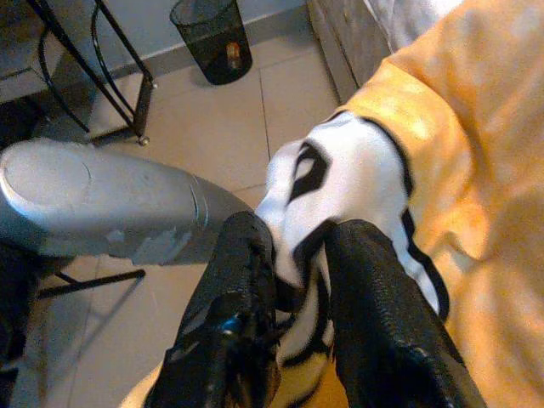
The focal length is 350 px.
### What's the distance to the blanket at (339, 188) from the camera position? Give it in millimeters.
about 102 millimeters

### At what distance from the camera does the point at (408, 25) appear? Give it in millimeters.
about 388 millimeters

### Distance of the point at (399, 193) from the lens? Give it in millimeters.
about 136 millimeters

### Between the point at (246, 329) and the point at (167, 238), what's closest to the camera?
the point at (246, 329)

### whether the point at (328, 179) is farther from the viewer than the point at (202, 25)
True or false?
false

